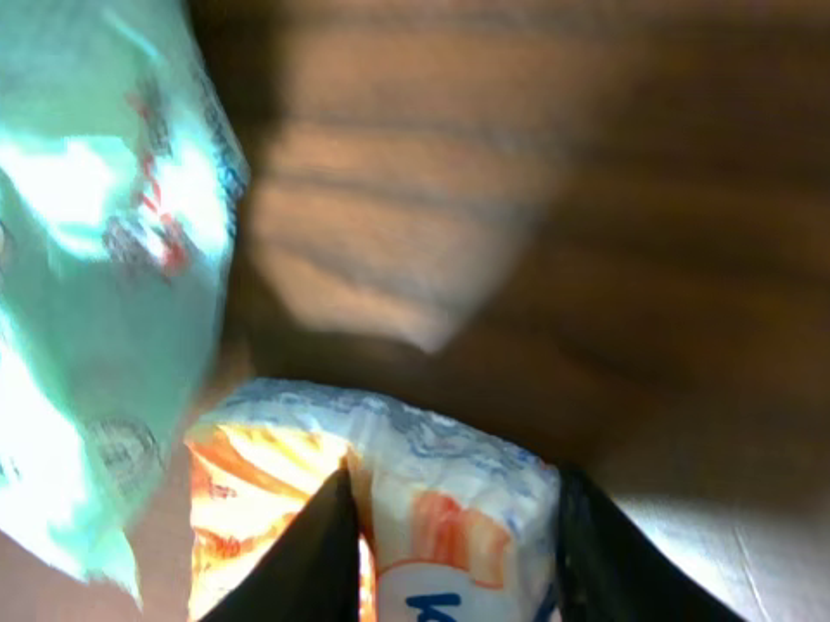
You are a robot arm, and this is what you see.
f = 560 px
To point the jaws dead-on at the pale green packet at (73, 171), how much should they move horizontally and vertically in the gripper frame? 5.5 centimetres left; 5.5 centimetres up
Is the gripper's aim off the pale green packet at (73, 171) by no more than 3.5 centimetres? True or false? False
